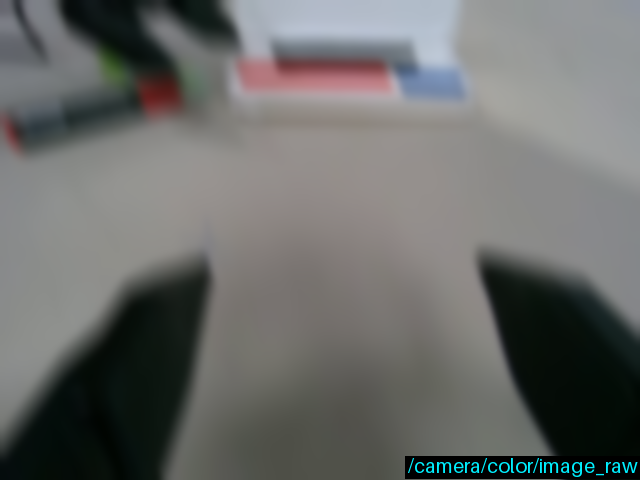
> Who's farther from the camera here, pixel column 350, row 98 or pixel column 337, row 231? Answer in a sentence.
The more distant is pixel column 350, row 98.
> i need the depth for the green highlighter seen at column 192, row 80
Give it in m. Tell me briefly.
Somewhere near 0.339 meters.
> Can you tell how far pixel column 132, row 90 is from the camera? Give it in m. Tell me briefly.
Depth: 0.317 meters.
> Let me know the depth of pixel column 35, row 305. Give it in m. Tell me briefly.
Roughly 0.189 meters.
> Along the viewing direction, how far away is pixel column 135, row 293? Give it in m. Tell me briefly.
Roughly 0.074 meters.
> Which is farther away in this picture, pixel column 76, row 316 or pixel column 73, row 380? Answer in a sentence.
Pixel column 76, row 316 is more distant.
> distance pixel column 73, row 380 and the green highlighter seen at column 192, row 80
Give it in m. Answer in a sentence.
My estimate is 0.330 meters.
